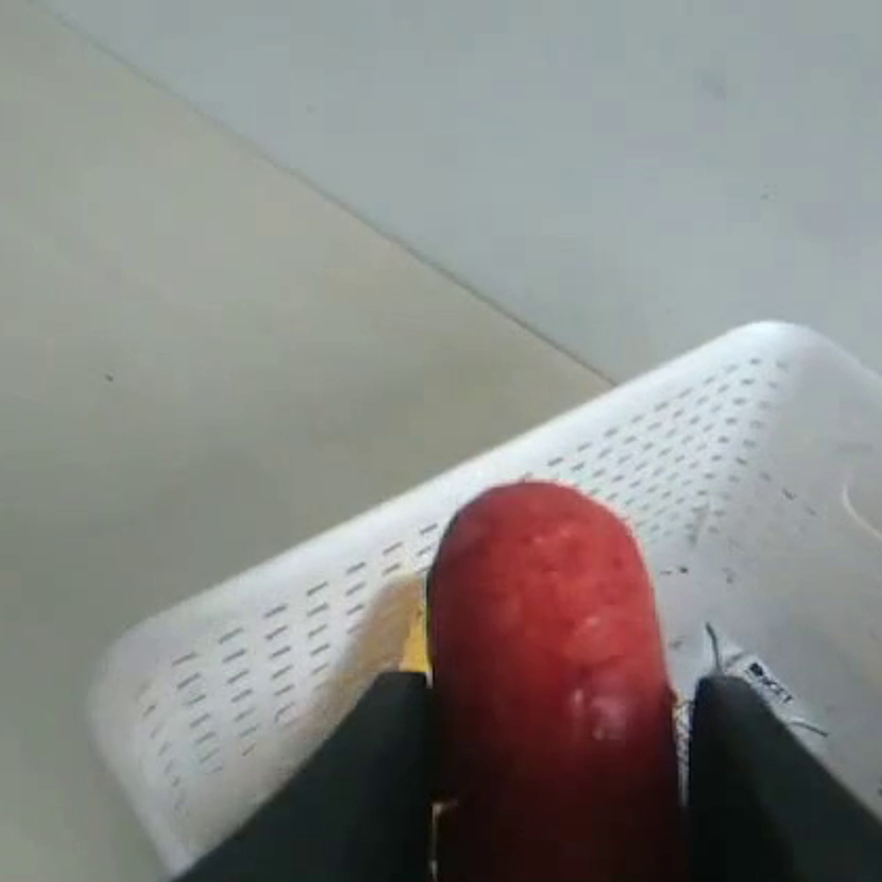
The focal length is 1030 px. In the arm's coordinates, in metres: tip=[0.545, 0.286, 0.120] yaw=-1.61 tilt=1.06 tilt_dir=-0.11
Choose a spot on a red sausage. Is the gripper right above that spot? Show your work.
Red sausage: at (557, 673)
Spot straight below the gripper: (568, 752)
Gap right in the image ≈ -0.005 m
Gap up in the image ≈ -0.002 m
Image right, in the arm's axes = (cos(yaw), sin(yaw)) = (cos(-1.61), sin(-1.61)) = (-0.039, -0.999)
Image up, in the arm's axes = (-sin(yaw), cos(yaw)) = (0.999, -0.039)
Move = gap right × image right + gap up × image up = -0.005 × (-0.039, -0.999) + (-0.002) × (0.999, -0.039) = (-0.002, 0.005) m
Goal = tip + move = (0.545, 0.286) + (-0.002, 0.005) = (0.543, 0.291) m
Length of the move = √((-0.002)² + 0.005²) = 0.005 m
Lined up (within 0.02 m)? 0.005 < 0.02, so yes
